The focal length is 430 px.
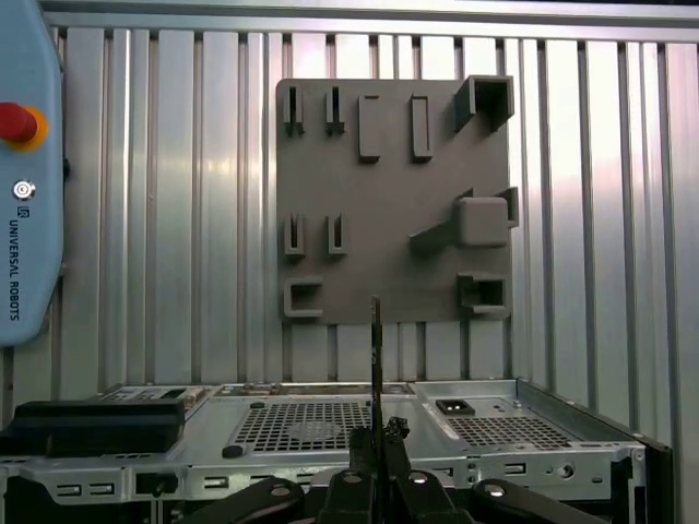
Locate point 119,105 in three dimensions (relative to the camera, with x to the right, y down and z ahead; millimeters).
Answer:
(-200, -143, 376)

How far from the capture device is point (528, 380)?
38.7cm

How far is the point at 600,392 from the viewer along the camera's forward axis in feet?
1.29

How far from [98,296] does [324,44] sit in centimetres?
29.9

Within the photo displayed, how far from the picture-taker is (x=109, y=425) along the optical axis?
0.23m

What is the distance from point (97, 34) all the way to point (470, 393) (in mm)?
454

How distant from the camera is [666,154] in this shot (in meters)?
0.41

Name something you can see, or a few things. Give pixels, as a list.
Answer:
- ram [377,349]

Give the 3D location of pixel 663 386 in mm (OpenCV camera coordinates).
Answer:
(291, 110, 395)

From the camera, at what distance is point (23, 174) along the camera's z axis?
1.108 ft

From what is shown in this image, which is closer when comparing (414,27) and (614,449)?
(614,449)

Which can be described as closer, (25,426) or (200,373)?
(25,426)

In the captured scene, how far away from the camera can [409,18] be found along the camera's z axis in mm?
399

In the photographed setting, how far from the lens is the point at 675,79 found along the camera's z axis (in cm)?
41.0

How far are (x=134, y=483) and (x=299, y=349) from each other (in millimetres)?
186

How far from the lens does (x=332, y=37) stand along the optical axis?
39.3 cm

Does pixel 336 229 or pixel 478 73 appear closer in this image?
pixel 336 229

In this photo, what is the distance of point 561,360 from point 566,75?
0.872 feet
